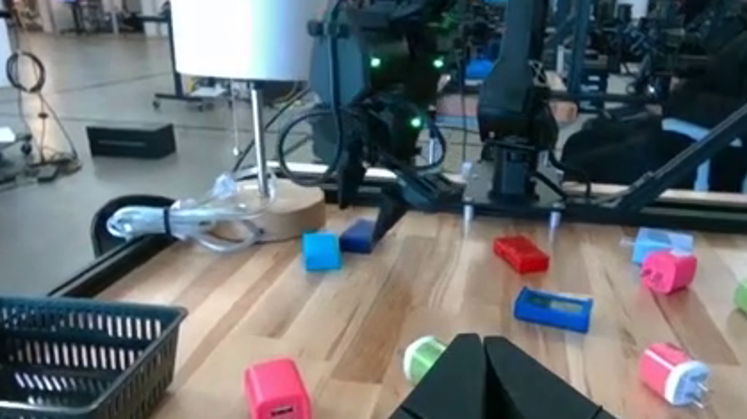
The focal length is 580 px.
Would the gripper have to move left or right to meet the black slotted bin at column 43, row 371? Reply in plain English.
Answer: Pretty sure it's left.
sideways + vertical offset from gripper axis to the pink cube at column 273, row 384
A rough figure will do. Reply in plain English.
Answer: The alignment correction needed for the pink cube at column 273, row 384 in gripper coordinates is 10 cm left and 13 cm down.
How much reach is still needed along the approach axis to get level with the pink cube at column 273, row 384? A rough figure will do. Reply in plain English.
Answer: 21 cm in the pointing direction.
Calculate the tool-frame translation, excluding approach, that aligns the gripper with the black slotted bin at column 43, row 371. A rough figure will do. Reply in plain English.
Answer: Move the gripper 28 cm left and 15 cm down.
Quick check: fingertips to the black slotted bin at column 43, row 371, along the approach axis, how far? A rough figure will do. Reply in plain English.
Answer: That'd be 25 cm.
